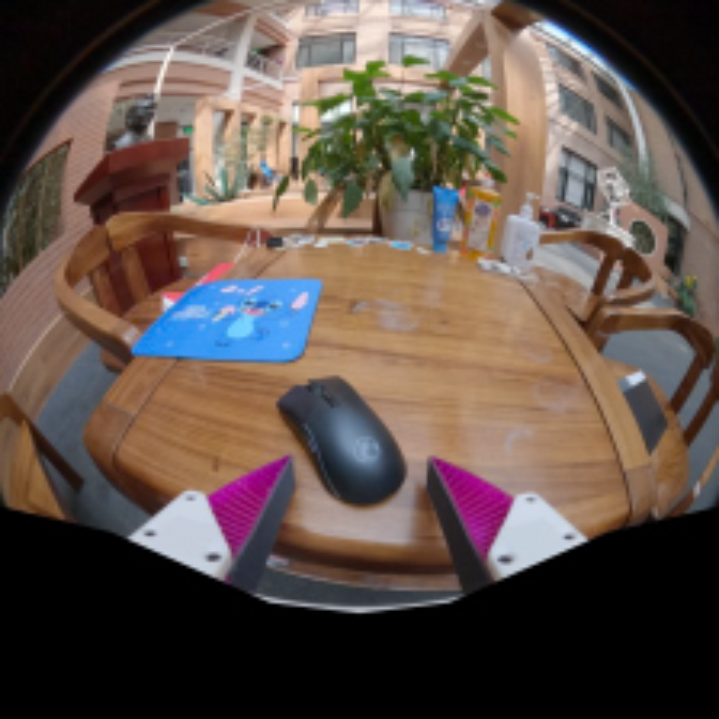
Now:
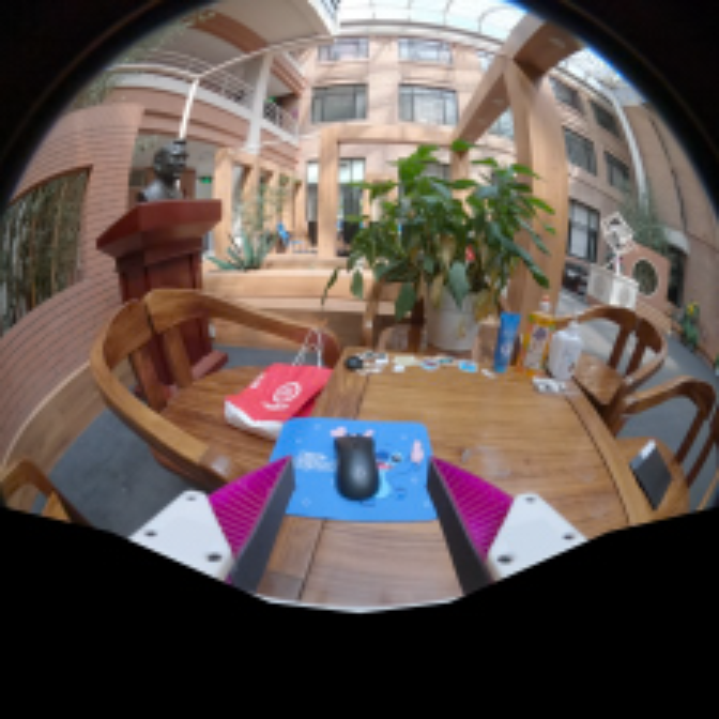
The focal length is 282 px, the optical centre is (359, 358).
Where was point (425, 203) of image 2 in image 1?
[372, 107]
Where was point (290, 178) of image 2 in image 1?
[274, 118]
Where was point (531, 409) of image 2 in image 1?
[466, 281]
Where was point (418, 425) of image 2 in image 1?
[314, 281]
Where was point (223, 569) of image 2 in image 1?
on the gripper
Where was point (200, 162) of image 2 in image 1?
[181, 113]
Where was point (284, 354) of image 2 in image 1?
hidden
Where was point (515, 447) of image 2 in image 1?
[430, 307]
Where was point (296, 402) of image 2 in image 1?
hidden
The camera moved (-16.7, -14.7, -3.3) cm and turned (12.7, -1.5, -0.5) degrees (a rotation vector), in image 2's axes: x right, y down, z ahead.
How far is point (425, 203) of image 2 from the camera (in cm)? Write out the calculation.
Same point in image 1: (372, 107)
Lens distortion: too large to triangulate
Estimated depth ≈ 90.8 cm
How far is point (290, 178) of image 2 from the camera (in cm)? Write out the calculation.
Same point in image 1: (274, 118)
Lens distortion: too large to triangulate
Estimated depth ≈ 601.9 cm
